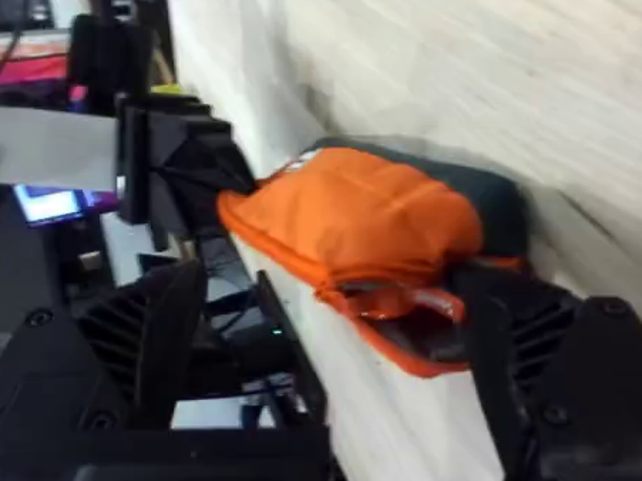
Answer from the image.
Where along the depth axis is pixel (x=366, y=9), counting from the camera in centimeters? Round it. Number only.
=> 30
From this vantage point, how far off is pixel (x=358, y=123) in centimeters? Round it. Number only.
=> 34
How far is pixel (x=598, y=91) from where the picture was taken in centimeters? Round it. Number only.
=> 17
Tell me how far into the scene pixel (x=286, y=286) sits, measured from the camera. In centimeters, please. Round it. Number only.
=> 60
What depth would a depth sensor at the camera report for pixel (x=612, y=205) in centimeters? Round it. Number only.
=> 18
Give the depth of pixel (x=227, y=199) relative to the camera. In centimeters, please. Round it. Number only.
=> 34
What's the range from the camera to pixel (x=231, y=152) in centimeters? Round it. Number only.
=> 35
